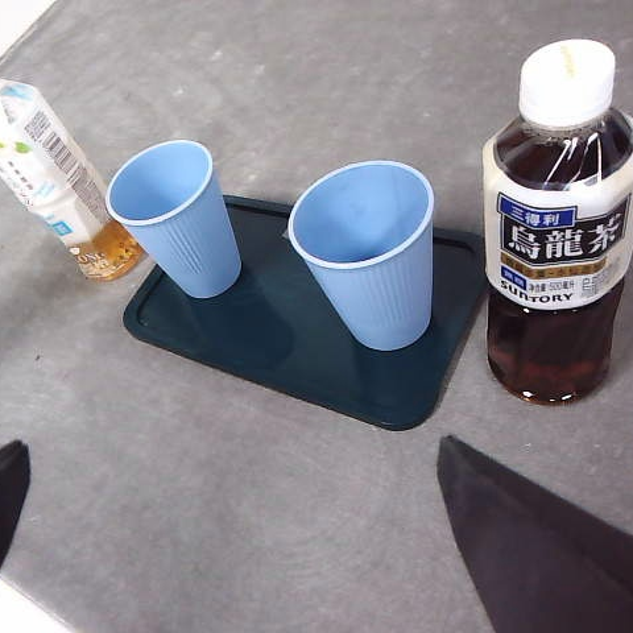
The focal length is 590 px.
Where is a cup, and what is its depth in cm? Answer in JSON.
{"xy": [359, 227], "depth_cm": 39.5}
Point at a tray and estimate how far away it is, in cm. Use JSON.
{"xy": [273, 332], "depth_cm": 44.6}
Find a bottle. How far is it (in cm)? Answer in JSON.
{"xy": [563, 168], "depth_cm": 22.6}
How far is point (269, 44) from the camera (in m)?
0.675
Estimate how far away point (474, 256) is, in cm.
42.3
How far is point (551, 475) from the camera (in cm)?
33.0
